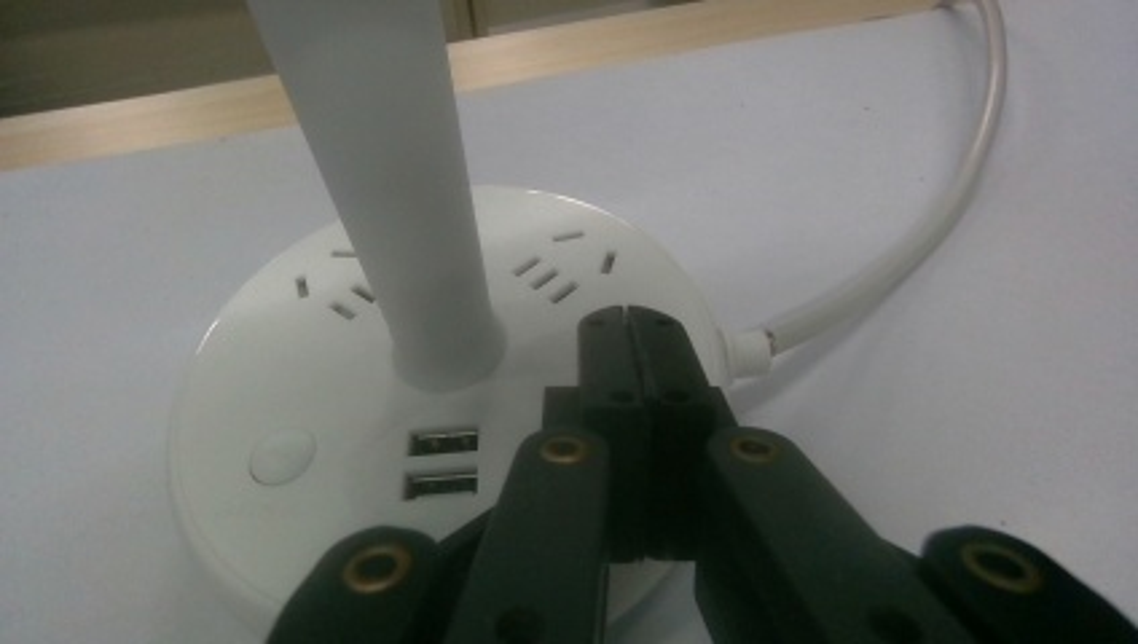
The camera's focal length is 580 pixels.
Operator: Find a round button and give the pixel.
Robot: x=280, y=457
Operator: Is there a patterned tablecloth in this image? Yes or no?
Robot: no
